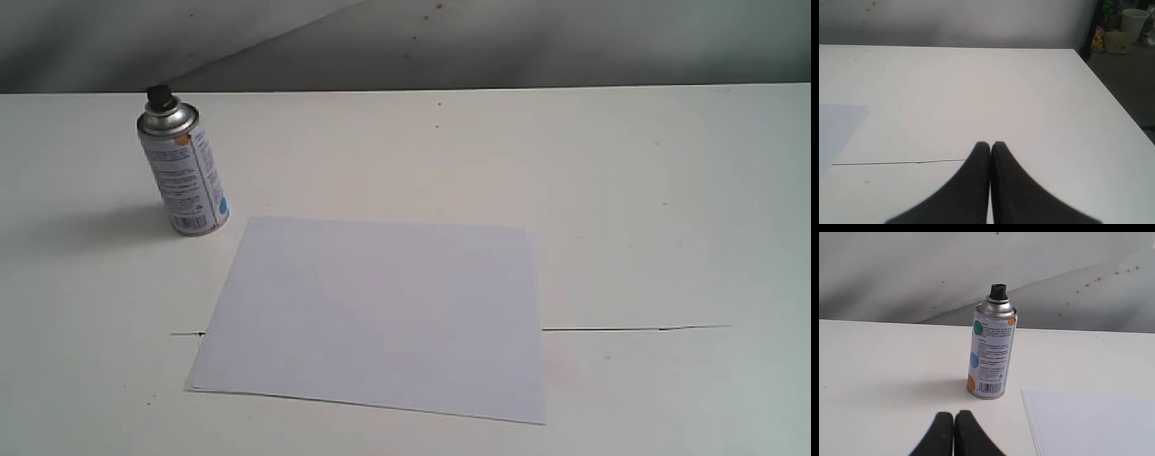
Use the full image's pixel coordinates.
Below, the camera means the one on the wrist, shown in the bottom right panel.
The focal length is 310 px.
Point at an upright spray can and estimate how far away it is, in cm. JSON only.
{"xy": [992, 348], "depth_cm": 38.5}
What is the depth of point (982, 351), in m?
0.397
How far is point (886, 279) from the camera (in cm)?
73.0
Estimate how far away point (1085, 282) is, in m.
0.742
